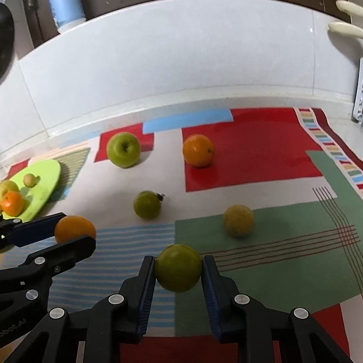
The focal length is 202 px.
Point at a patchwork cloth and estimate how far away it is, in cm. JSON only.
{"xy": [257, 179], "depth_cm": 21.9}
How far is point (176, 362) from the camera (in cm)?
11.0
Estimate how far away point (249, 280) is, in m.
0.14
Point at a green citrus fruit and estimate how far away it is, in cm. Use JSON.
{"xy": [177, 272], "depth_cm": 10.7}
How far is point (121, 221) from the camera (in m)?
0.21
